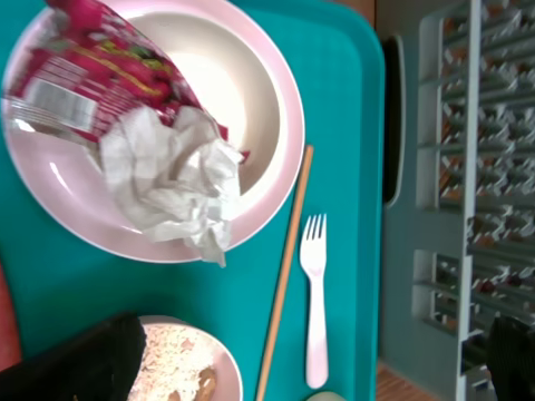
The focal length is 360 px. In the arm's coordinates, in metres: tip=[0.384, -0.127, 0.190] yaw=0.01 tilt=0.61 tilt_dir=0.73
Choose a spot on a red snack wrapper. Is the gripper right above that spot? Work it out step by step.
Red snack wrapper: at (98, 71)
Where the gripper would land: (213, 247)
Offset right in the image ~ -0.053 m
Offset up in the image ~ 0.091 m
Image right, in the arm's axes = (cos(yaw), sin(yaw)) = (cos(0.01), sin(0.01)) = (1.000, 0.010)
Image up, in the arm's axes = (-sin(yaw), cos(yaw)) = (-0.010, 1.000)
Move = offset right * image right + offset up * image up = -0.053 * (1.000, 0.010) + 0.091 * (-0.010, 1.000) = (-0.054, 0.090) m
New position = tip + move = (0.384, -0.127) + (-0.054, 0.090) = (0.330, -0.037) m
Length of the move = sqrt((-0.054)**2 + 0.090**2) = 0.105 m
Lined up (within 0.02 m)? 0.105 >= 0.02, so no
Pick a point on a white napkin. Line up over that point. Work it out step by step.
White napkin: at (171, 166)
Where the gripper would land: (213, 247)
Offset right in the image ~ -0.021 m
Offset up in the image ~ 0.045 m
Image right, in the arm's axes = (cos(yaw), sin(yaw)) = (cos(0.01), sin(0.01)) = (1.000, 0.010)
Image up, in the arm's axes = (-sin(yaw), cos(yaw)) = (-0.010, 1.000)
Move = offset right * image right + offset up * image up = -0.021 * (1.000, 0.010) + 0.045 * (-0.010, 1.000) = (-0.021, 0.045) m
New position = tip + move = (0.384, -0.127) + (-0.021, 0.045) = (0.363, -0.082) m
Length of the move = sqrt((-0.021)**2 + 0.045**2) = 0.050 m
Lined up already (within 0.02 m)? 0.050 >= 0.02, so no
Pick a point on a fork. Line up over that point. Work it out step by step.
Fork: at (313, 233)
Where the gripper would land: (213, 247)
Offset right in the image ~ 0.101 m
Offset up in the image ~ -0.009 m (measured in the arm's xy plane; from this camera angle, the point appears above the landing spot)
Image right, in the arm's axes = (cos(yaw), sin(yaw)) = (cos(0.01), sin(0.01)) = (1.000, 0.010)
Image up, in the arm's axes = (-sin(yaw), cos(yaw)) = (-0.010, 1.000)
Move = offset right * image right + offset up * image up = 0.101 * (1.000, 0.010) + (-0.009) * (-0.010, 1.000) = (0.101, -0.008) m
New position = tip + move = (0.384, -0.127) + (0.101, -0.008) = (0.485, -0.135) m
Length of the move = sqrt(0.101**2 + (-0.008)**2) = 0.101 m
Lined up already (within 0.02 m)? 0.101 >= 0.02, so no
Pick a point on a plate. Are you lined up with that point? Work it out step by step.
Plate: at (230, 61)
Where the gripper would land: (213, 247)
Offset right in the image ~ 0.024 m
Offset up in the image ~ 0.120 m
Image right, in the arm's axes = (cos(yaw), sin(yaw)) = (cos(0.01), sin(0.01)) = (1.000, 0.010)
Image up, in the arm's axes = (-sin(yaw), cos(yaw)) = (-0.010, 1.000)
Move = offset right * image right + offset up * image up = 0.024 * (1.000, 0.010) + 0.120 * (-0.010, 1.000) = (0.023, 0.120) m
New position = tip + move = (0.384, -0.127) + (0.023, 0.120) = (0.407, -0.007) m
Length of the move = sqrt(0.023**2 + 0.120**2) = 0.122 m
Lined up (within 0.02 m)? 0.122 >= 0.02, so no
